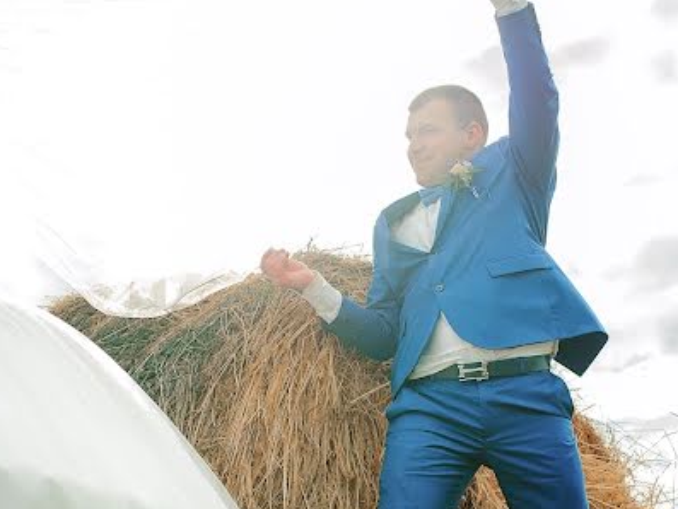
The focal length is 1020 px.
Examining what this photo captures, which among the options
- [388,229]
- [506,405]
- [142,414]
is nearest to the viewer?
[142,414]

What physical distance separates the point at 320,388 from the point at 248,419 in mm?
326

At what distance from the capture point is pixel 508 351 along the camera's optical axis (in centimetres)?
350

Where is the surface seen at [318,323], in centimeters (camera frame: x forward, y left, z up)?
(435, 9, -30)

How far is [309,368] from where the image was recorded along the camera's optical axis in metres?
4.24

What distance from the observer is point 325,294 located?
12.8ft

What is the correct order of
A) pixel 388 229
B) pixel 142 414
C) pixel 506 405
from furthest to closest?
pixel 388 229 → pixel 506 405 → pixel 142 414

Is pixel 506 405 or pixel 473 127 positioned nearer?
pixel 506 405

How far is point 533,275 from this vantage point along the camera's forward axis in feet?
11.8

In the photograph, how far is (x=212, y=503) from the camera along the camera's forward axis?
249 cm

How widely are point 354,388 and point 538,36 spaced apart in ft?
5.14

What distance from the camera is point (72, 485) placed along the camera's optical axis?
207cm

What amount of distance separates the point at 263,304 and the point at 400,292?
83 centimetres

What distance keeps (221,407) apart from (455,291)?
1.25 meters

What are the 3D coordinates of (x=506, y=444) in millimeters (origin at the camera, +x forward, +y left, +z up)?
(3407, -558, -639)

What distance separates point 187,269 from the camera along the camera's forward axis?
375 cm

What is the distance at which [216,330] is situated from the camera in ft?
15.0

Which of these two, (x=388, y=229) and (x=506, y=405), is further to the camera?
(x=388, y=229)

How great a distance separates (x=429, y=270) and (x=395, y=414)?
548 millimetres

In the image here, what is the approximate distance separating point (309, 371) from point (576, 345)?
112 centimetres

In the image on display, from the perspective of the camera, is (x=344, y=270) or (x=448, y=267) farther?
(x=344, y=270)

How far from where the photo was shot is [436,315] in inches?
142

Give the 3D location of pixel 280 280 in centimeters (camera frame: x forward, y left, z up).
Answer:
(386, 22, -10)
